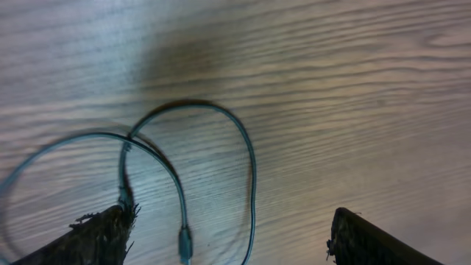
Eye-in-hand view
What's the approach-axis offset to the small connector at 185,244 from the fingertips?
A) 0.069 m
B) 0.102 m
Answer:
B
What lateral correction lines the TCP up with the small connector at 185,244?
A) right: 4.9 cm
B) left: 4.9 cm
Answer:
B
